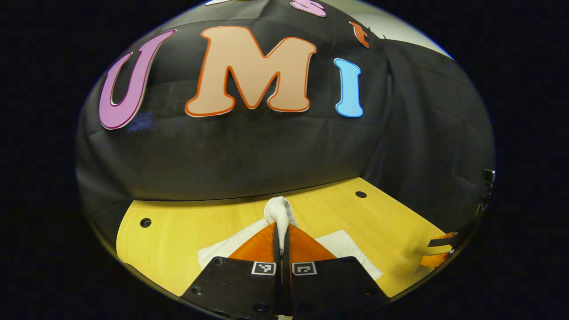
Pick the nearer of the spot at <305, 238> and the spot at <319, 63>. The spot at <305, 238> is closer to the camera.
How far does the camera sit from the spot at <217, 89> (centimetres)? About 25.8 cm.
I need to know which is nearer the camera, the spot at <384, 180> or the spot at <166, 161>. Looks like the spot at <166, 161>.
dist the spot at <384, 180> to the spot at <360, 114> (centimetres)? 62.4 cm
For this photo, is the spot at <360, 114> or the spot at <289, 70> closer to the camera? The spot at <289, 70> is closest.
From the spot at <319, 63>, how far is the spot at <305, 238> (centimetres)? That's roughly 49.3 cm.
